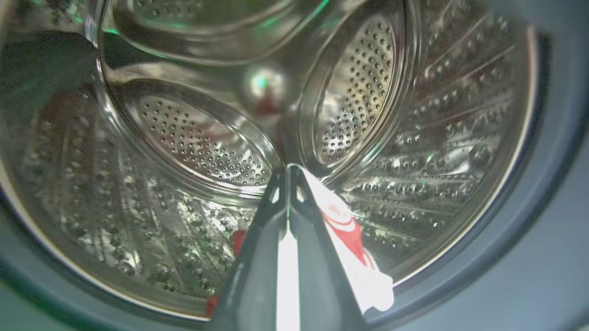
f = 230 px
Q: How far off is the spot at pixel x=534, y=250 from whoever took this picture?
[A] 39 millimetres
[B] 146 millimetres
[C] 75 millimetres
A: [B]
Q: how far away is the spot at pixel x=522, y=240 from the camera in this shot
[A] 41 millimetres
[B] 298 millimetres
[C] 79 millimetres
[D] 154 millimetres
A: [D]
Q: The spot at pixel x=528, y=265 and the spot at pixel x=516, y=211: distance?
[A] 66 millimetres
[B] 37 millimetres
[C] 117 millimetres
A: [B]
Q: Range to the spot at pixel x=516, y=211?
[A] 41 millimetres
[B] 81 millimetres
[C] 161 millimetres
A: [C]
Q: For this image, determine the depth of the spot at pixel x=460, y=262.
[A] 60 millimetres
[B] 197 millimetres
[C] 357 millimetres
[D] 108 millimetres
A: [B]
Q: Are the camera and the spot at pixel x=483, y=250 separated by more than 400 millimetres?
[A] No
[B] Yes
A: [A]
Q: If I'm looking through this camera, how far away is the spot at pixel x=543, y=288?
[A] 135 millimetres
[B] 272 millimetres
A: [A]
